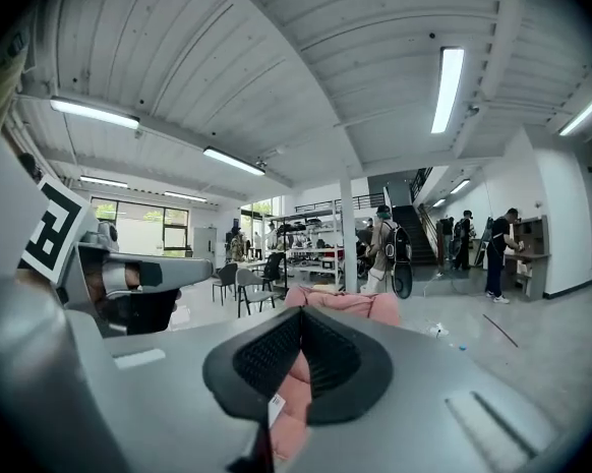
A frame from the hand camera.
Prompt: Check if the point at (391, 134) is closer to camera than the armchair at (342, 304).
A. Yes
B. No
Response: B.

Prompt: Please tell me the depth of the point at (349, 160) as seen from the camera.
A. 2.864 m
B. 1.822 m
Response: A.

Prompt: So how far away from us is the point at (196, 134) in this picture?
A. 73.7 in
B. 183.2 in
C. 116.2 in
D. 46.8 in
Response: A.

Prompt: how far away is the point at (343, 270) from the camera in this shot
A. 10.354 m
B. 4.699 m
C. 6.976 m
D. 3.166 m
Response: D.

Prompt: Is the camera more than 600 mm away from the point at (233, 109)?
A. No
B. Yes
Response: B.

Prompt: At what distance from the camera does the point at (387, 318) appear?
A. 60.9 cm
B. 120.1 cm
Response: A.

